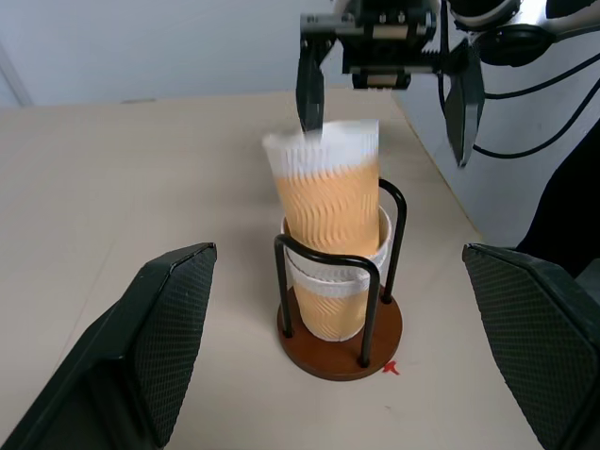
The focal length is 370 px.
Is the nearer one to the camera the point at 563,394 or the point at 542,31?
the point at 563,394

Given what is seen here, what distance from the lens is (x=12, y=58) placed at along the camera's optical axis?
79.3 centimetres

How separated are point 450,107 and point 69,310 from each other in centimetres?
37.0

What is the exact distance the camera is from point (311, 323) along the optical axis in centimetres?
29.2

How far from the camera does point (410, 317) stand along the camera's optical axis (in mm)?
325

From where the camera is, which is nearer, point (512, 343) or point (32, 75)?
point (512, 343)

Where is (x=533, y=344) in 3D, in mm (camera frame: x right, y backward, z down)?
(46, -72, 24)

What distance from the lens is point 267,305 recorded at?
0.341m

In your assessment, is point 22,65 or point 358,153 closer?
point 358,153

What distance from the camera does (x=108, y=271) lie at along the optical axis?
0.388m

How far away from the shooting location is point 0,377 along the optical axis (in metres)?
0.306

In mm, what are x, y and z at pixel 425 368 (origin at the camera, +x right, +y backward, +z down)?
(98, -291, 113)

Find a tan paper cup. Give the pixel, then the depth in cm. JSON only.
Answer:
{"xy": [328, 305], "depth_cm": 26.2}

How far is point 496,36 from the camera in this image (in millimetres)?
309

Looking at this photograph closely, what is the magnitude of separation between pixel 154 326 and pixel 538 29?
14.54 inches

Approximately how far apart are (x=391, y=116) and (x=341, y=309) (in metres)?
0.431

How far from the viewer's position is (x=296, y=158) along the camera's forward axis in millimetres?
205

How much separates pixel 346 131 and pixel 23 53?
0.903 meters
